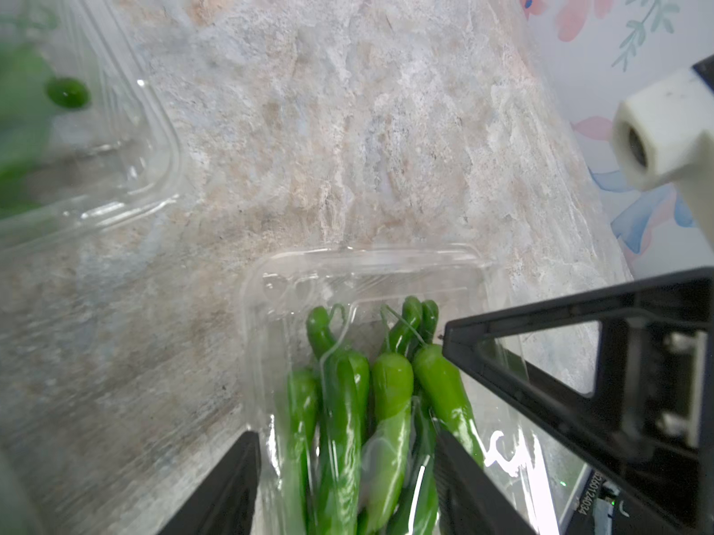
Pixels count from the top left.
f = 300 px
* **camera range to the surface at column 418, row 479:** 5.3 inches
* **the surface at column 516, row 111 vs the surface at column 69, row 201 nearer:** the surface at column 69, row 201
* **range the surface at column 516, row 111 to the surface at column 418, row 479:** 13.3 inches
